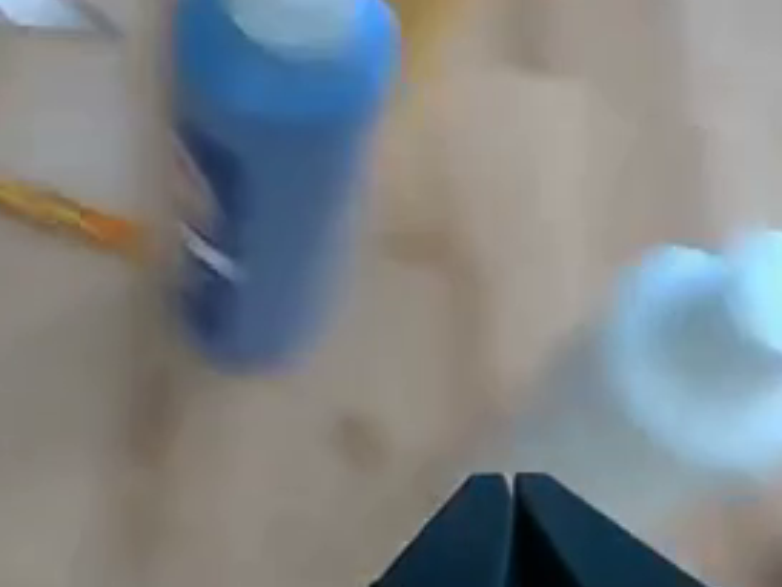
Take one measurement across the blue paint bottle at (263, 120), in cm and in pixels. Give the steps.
Physical span: about 4.4 cm
Edges: (176, 120), (376, 120)
Span in the image = 376 - 176 = 200 px
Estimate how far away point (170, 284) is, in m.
0.314
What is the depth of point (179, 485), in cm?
28.9
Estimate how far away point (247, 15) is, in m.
0.183
